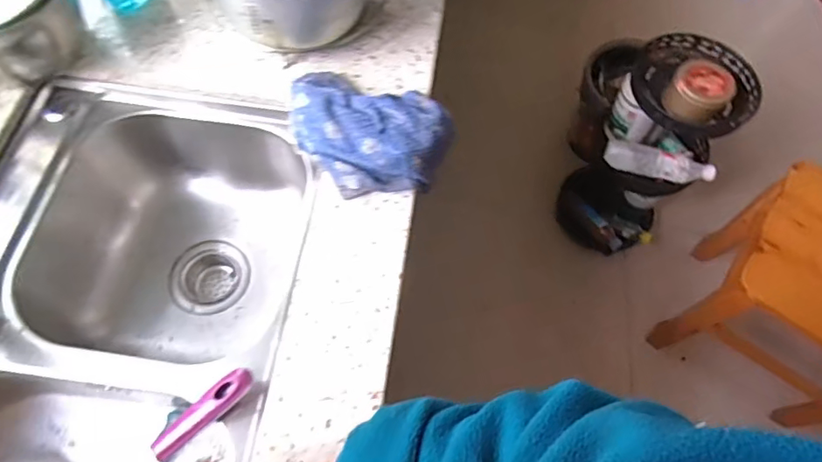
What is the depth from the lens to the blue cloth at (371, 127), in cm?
63.2
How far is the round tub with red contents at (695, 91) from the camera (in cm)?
100.4
